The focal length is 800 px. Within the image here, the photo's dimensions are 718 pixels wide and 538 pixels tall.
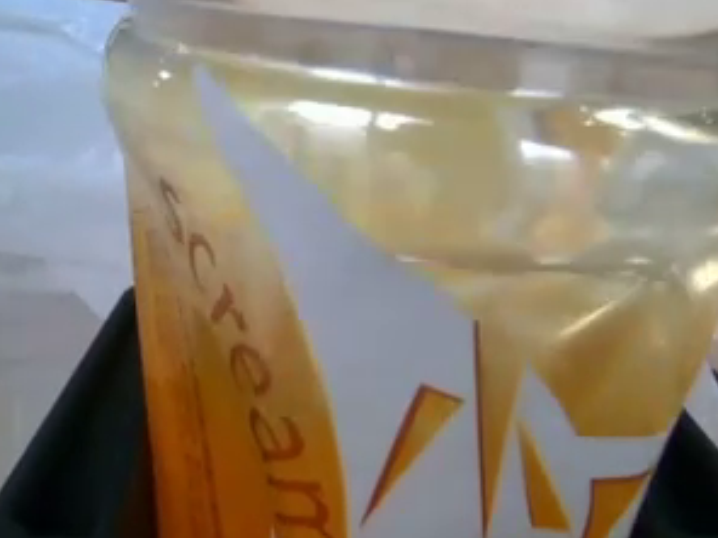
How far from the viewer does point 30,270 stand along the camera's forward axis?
0.178 m

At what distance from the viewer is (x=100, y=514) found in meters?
0.080

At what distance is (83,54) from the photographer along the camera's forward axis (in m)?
0.173

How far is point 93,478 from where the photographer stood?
86 millimetres

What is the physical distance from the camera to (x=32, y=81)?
0.553 feet

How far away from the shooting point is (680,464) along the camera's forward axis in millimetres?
92
